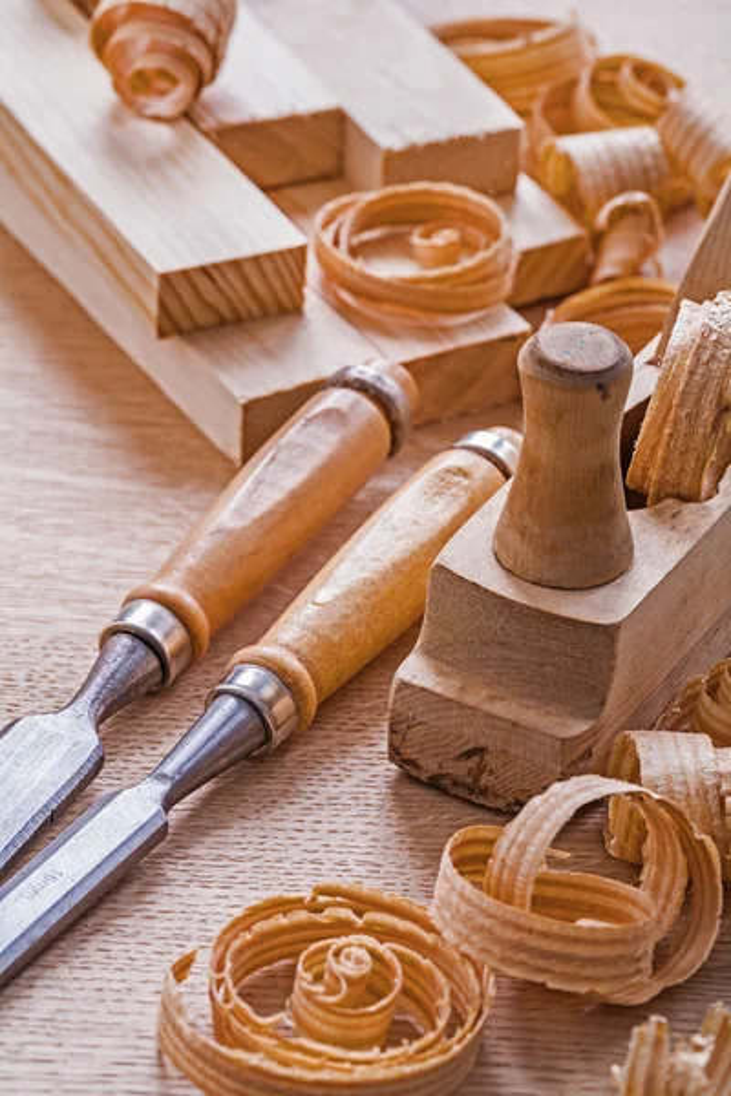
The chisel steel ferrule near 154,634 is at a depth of 26.0 inches.
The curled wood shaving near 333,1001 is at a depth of 23.4 inches.
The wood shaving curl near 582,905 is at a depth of 24.5 inches.
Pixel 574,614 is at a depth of 24.5 inches.
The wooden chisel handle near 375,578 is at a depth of 26.5 inches.
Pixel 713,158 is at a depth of 32.3 inches.
